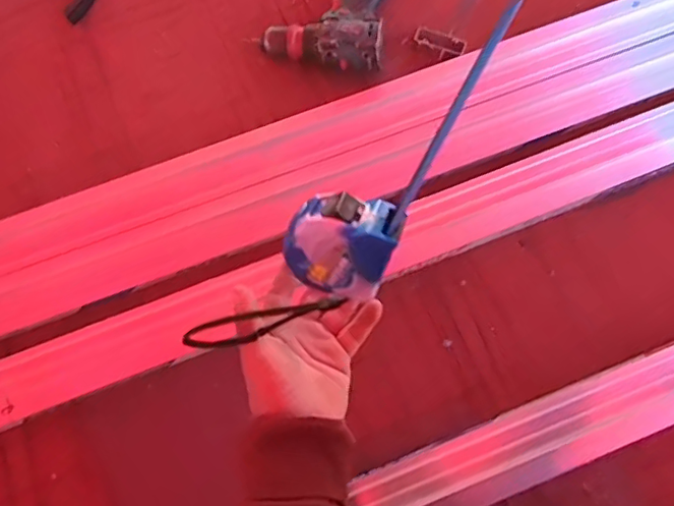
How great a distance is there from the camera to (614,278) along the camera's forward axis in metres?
0.692

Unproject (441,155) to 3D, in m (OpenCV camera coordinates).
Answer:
(0.129, -0.122, 0.714)

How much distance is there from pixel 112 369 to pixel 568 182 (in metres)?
0.562

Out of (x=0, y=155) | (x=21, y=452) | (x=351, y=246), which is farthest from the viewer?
(x=0, y=155)

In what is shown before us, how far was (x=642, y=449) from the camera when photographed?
2.142ft

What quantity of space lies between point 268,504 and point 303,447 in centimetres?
4.4

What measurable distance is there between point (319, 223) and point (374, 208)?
0.036m

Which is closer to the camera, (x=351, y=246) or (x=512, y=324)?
(x=351, y=246)

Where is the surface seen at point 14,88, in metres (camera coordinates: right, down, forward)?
(-0.427, -0.218, 0.746)

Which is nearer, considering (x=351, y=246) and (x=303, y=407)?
(x=351, y=246)

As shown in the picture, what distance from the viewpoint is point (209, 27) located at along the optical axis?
76.8 centimetres

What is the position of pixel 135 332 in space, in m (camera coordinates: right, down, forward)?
(-0.232, 0.091, 0.665)

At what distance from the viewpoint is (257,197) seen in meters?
0.714

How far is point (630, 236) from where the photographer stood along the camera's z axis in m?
0.703

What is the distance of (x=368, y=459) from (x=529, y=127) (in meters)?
0.442

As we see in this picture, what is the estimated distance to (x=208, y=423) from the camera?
66.4cm

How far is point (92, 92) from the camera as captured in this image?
737 millimetres

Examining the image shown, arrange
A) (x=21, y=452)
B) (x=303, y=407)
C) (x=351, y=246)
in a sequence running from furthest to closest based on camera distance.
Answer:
(x=21, y=452)
(x=303, y=407)
(x=351, y=246)

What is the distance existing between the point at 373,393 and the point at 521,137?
362 mm

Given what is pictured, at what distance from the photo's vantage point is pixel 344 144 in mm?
723

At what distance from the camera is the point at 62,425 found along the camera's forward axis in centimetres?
63.6

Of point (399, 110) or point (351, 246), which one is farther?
point (399, 110)

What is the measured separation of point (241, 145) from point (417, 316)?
30.6cm
